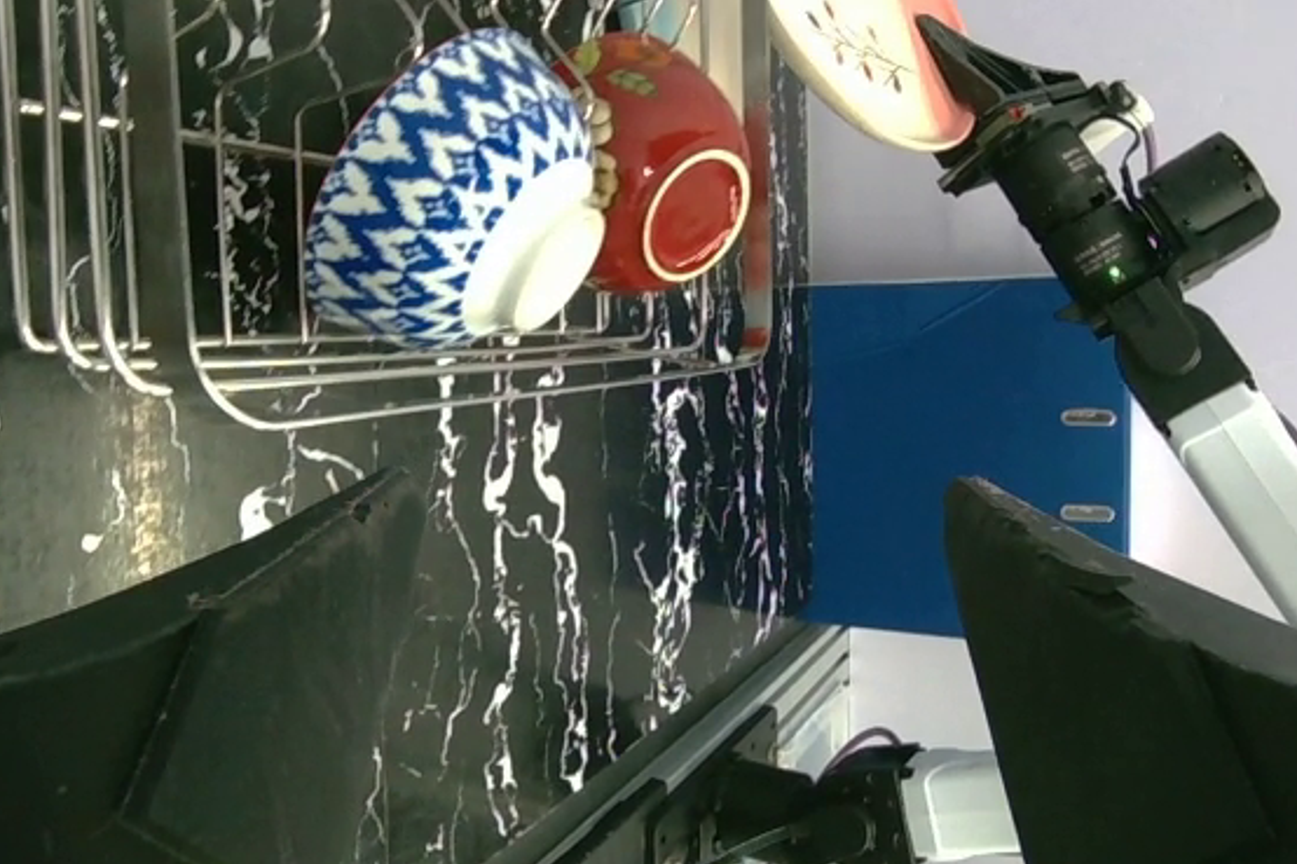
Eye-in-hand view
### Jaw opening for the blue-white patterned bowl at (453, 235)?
Close to 87 mm.

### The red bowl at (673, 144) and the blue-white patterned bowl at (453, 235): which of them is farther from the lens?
The red bowl is further away.

